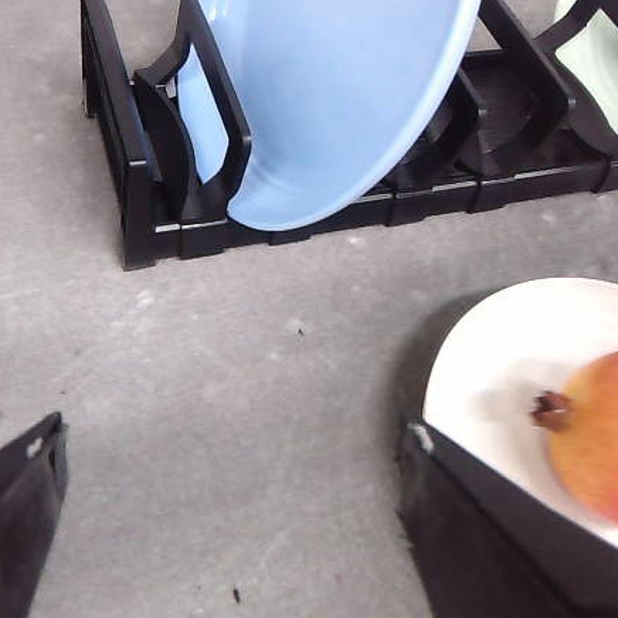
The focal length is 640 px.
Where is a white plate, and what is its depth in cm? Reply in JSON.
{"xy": [536, 330], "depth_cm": 34.1}
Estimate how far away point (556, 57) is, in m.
0.433
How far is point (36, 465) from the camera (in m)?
0.104
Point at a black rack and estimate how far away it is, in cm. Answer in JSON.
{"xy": [518, 132], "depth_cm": 37.4}
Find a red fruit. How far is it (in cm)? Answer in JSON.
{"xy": [605, 423], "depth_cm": 26.1}
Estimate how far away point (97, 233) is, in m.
0.340
